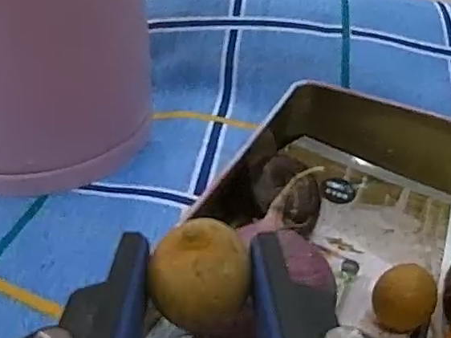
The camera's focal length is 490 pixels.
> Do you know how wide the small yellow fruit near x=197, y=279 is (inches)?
1.0 in
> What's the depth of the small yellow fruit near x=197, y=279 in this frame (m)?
0.103 m
